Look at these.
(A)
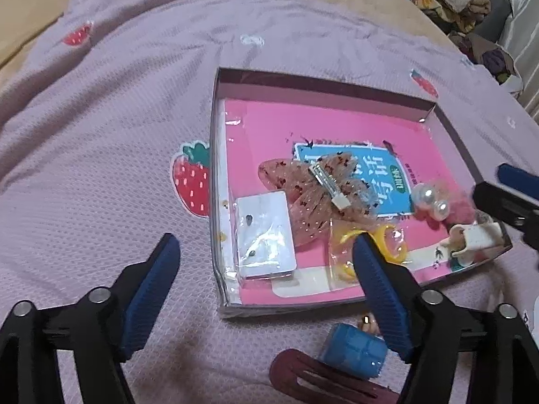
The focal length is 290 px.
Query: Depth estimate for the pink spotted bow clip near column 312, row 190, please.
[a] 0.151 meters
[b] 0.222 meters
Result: [b] 0.222 meters
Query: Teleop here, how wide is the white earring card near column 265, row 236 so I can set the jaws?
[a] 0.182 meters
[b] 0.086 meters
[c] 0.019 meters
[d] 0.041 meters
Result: [d] 0.041 meters
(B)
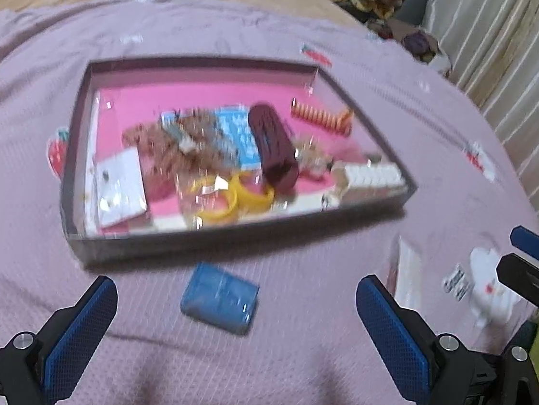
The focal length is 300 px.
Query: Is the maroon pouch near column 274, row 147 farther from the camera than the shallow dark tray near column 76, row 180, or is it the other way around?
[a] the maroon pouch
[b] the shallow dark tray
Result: [a] the maroon pouch
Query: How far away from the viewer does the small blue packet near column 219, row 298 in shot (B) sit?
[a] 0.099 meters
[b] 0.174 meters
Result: [b] 0.174 meters
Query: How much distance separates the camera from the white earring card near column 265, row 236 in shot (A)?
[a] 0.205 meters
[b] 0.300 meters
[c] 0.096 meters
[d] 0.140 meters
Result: [a] 0.205 meters
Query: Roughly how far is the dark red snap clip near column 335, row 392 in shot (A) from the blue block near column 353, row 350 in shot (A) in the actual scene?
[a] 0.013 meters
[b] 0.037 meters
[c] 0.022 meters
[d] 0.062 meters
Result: [b] 0.037 meters
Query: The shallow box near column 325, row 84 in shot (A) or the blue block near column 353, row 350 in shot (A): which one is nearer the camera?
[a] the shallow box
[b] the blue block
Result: [b] the blue block
